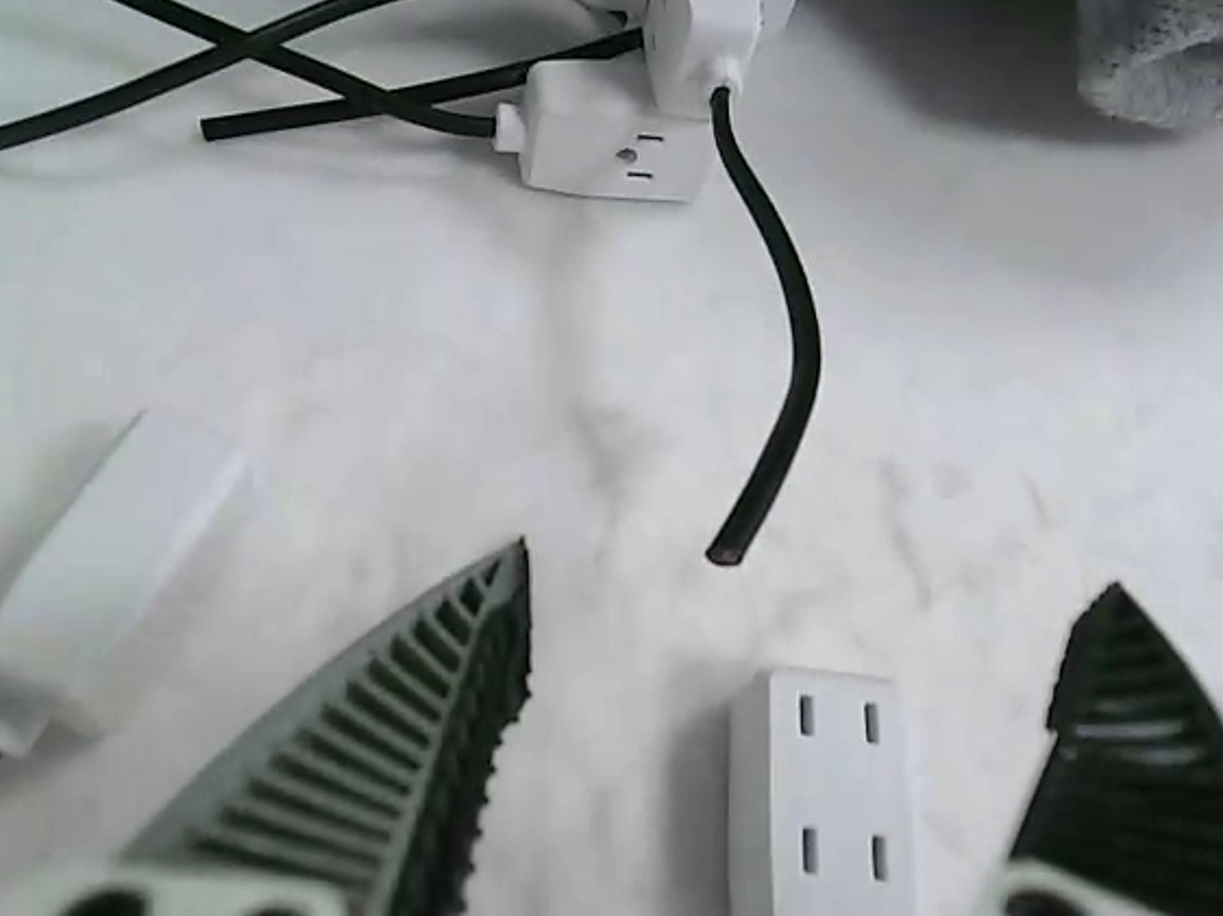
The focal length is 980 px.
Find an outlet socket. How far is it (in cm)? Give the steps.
Pixel: (819, 810)
Opposite edges: (730, 791), (910, 791)
Span in the image = 910 - 730 = 180 px
Physical span: about 3.1 cm
Depth = focal length * physical span / span in the image = 980 * 3.1 / 180 = 16.9 cm
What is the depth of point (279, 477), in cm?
19.8
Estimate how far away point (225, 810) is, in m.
0.08
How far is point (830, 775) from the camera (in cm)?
16.6
